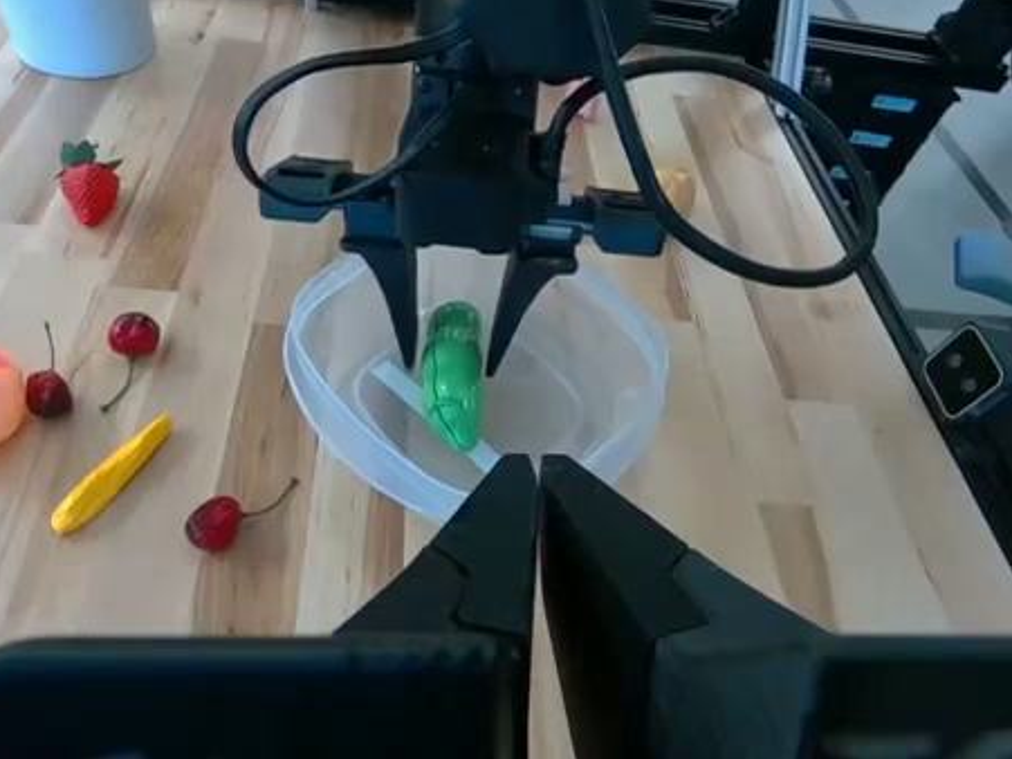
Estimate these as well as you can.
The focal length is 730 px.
**Question:** Which sits closer to the frame's left border: the strawberry at (88,178) or the green pepper at (454,378)?
A. the strawberry
B. the green pepper
**Answer:** A.

**Question:** If this photo were rotated a quarter turn counterclockwise, would the green pepper at (454,378) end up above or below the strawberry at (88,178)?
A. above
B. below
**Answer:** A.

**Question:** After the wrist spins the camera 360 degrees about its viewing axis, where does the yellow pepper at (108,479) appear, right or left?
A. right
B. left
**Answer:** B.

**Question:** If you had to point to where the yellow pepper at (108,479) isn't, would you point left or right of centre?
A. left
B. right
**Answer:** B.

